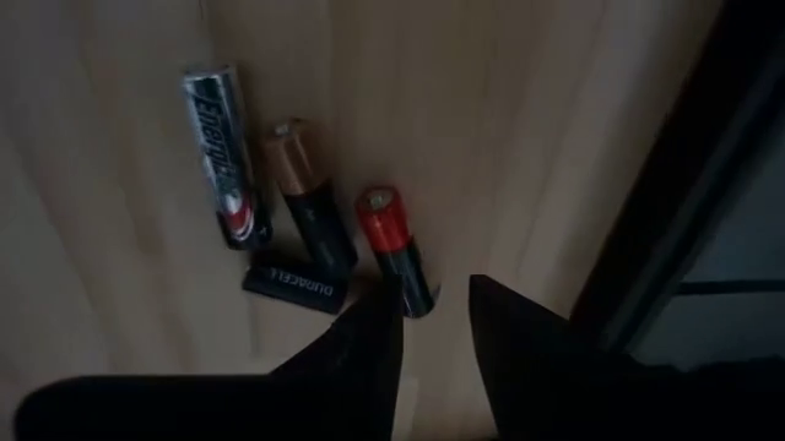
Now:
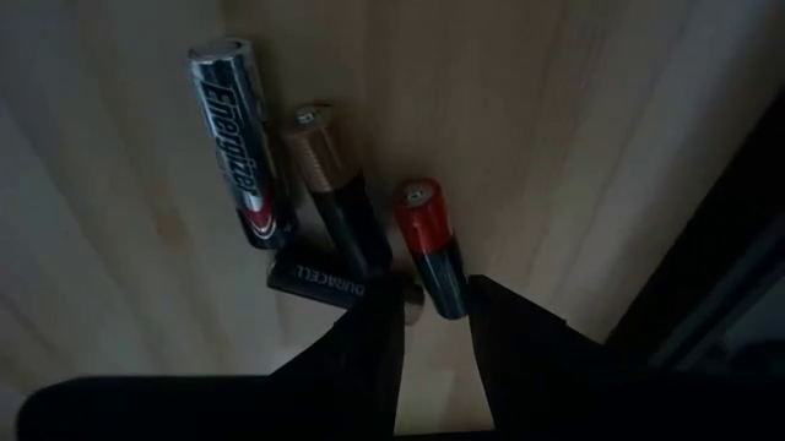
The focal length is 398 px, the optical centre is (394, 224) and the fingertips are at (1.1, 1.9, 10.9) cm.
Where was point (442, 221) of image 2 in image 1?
[401, 223]
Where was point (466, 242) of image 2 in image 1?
[424, 242]
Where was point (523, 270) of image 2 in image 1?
[477, 267]
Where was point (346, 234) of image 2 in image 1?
[316, 234]
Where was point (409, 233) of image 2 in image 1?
[372, 234]
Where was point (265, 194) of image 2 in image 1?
[244, 196]
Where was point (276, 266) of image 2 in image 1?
[251, 269]
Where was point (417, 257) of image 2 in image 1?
[380, 257]
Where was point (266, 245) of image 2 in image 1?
[242, 246]
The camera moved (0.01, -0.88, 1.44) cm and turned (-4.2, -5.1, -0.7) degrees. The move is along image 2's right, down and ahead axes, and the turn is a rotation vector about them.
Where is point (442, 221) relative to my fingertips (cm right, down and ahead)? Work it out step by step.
In image 1: (401, 223)
Lens distortion: small
Without the rotation = (401, 223) rotated by (4.2, 5.1, 0.7) degrees = (437, 194)
Shift in y = 194 - 221 = -27 px
Pixels from centre = 194 - 224 = -30 px
Depth = (focal length * move down - pixels from centre * move ahead) / shift = (398 * (-0.88) - (-30) * 1.44) / (-27) = (-350.24 - (-43.2)) / (-27) = -307.04 / (-27) = 11.4 cm
Right of the camera = (x - centre x) * depth / focal length = (442 - 394) * 11.4 / 398 = 1.4 cm
Down from the camera = (y - centre y) * depth / focal length = (221 - 224) * 11.4 / 398 = -0.1 cm
From the fingertips = (right, down, depth) - fingertips = (1.4, -0.1, 11.4) - (1.1, 1.9, 10.9) = (0.3, -2.0, 0.5) cm
Would the fingertips close on that exact spot? maybe
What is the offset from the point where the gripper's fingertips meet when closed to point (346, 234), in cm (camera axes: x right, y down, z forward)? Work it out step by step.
In image 1: (316, 234)
Lens distortion: small
Without the rotation = (316, 234) rotated by (4.2, 5.1, 0.7) degrees = (352, 204)
Shift in y = 204 - 234 = -30 px
Pixels from centre = 204 - 224 = -20 px
Depth = (focal length * move down - pixels from centre * move ahead) / shift = (398 * (-0.88) - (-20) * 1.44) / (-30) = (-350.24 - (-28.8)) / (-30) = -321.44 / (-30) = 10.7 cm
Right of the camera = (x - centre x) * depth / focal length = (346 - 394) * 10.7 / 398 = -1.3 cm
Down from the camera = (y - centre y) * depth / focal length = (234 - 224) * 10.7 / 398 = 0.3 cm
From the fingertips = (right, down, depth) - fingertips = (-1.3, 0.3, 10.7) - (1.1, 1.9, 10.9) = (-2.4, -1.6, -0.2) cm
Would the fingertips close on that exact spot? maybe
